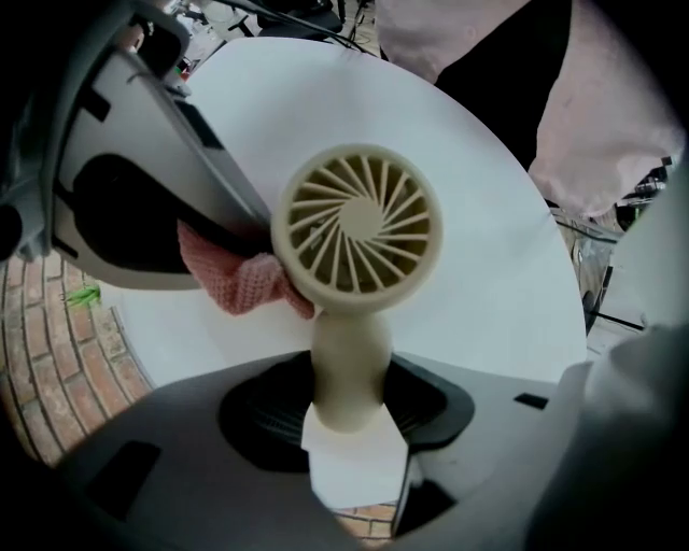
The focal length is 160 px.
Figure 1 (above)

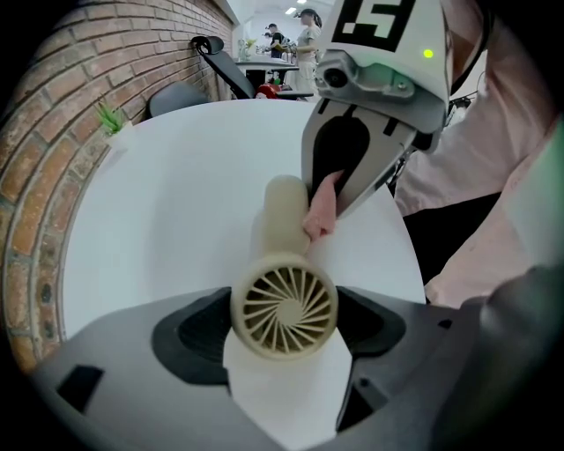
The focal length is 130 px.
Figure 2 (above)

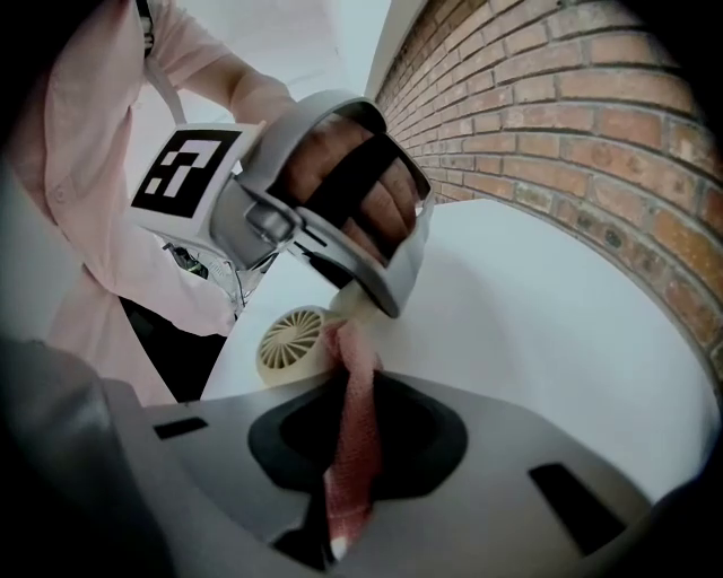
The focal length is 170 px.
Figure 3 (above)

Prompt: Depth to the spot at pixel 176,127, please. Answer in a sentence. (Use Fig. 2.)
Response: I'd estimate 185 mm.

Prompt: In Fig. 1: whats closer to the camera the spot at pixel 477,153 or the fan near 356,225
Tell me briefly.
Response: the fan near 356,225

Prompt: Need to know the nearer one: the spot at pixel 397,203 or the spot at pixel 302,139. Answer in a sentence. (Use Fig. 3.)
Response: The spot at pixel 302,139 is closest.

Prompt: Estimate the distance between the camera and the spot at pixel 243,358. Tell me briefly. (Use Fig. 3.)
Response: About 162 mm.

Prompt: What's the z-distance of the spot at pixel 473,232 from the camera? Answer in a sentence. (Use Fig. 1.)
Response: It's about 95 mm away.

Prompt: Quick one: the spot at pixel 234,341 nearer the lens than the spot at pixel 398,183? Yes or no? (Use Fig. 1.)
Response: no

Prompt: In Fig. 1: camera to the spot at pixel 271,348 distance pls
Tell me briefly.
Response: Looks like 121 mm.

